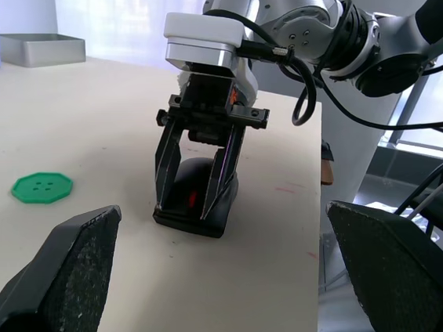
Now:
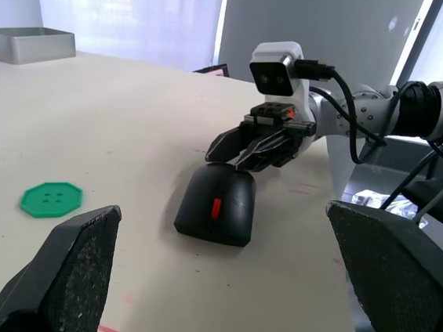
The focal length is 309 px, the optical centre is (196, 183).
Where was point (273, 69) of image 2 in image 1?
moved
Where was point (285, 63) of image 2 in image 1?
moved
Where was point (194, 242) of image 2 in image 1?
[172, 231]
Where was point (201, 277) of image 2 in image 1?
[174, 263]
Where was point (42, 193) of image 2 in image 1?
[34, 182]
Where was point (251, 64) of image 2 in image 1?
moved
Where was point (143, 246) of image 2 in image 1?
[121, 232]
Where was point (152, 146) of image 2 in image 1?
[146, 144]
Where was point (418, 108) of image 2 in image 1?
moved
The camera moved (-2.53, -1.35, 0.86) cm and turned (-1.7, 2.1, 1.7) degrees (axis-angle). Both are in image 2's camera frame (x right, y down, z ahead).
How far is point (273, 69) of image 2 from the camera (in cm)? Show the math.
In image 1: it moved, so can't triangulate
Depth by eye ≈ 30.1 cm
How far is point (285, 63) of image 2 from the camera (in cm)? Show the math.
In image 1: it moved, so can't triangulate
Depth by eye ≈ 29.1 cm
